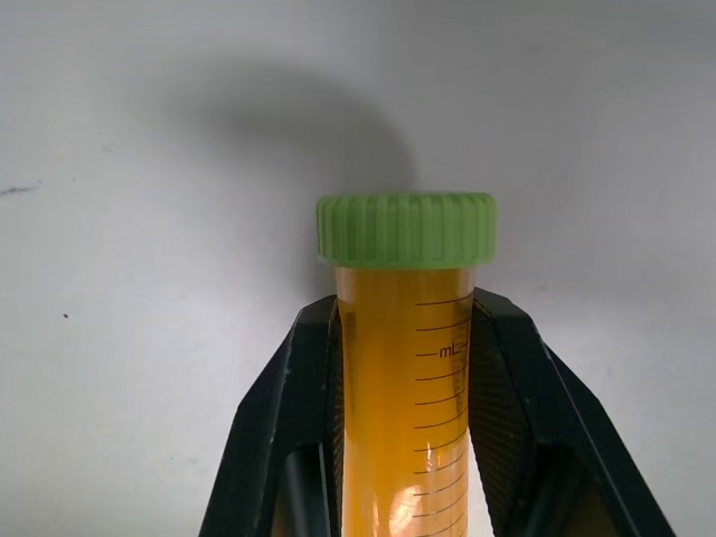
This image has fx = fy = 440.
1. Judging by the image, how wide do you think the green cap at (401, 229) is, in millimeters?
13 mm
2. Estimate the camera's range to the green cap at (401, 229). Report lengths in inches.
3.0 in
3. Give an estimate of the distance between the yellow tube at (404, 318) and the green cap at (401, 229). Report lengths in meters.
0.016 m
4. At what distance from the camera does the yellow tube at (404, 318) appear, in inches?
3.2 in
